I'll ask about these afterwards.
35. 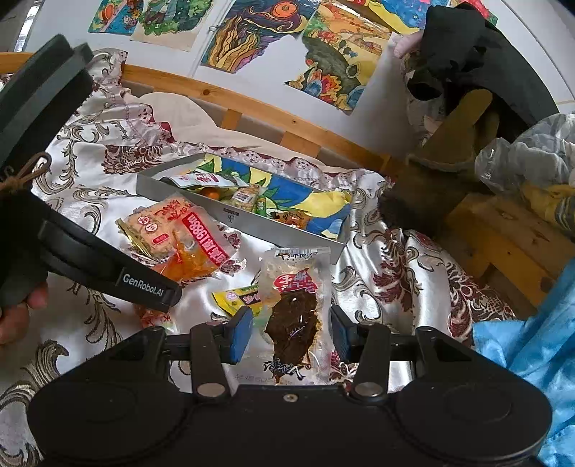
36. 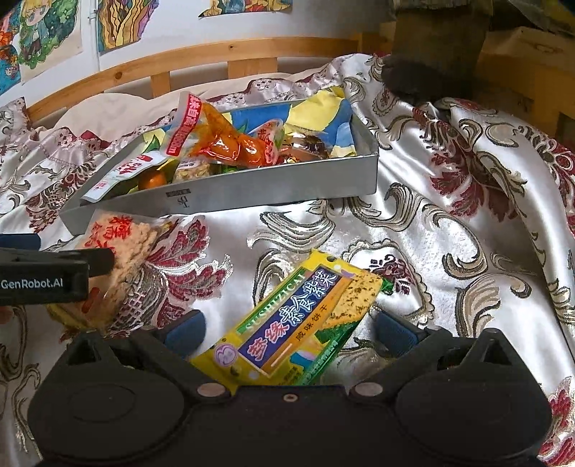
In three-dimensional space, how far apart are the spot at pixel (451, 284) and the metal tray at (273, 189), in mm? 150
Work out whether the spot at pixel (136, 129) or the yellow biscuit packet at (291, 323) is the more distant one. spot at pixel (136, 129)
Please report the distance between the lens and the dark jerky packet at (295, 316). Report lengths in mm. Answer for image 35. 132
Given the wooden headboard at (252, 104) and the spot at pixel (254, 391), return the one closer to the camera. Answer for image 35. spot at pixel (254, 391)
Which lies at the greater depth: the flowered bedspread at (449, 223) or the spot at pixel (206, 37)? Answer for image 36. spot at pixel (206, 37)
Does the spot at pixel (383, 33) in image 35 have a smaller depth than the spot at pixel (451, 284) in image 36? no
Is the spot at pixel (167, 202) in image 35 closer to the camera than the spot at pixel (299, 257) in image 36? no
